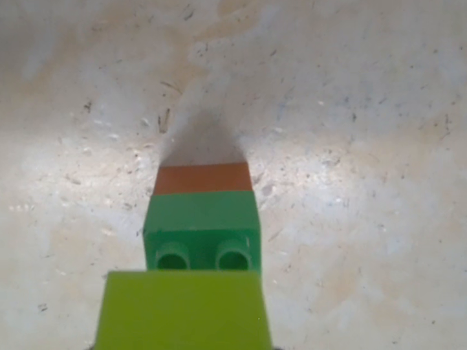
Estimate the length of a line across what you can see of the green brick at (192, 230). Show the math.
Physical size ≈ 3.2 cm
Edge pixels: (143, 230), (259, 230)
Size in pixels = 259 - 143 = 116 px
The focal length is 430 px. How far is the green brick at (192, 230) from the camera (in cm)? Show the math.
Distance from the camera = focal length * physical size / size in pixels = 430 * 3.2 / 116 = 11.9 cm
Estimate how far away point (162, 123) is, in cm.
14.9
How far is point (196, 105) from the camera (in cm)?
14.7
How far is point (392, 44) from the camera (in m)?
0.137
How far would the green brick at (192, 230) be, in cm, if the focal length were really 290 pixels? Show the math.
Distance from the camera = focal length * physical size / size in pixels = 290 * 3.2 / 116 = 8.0 cm
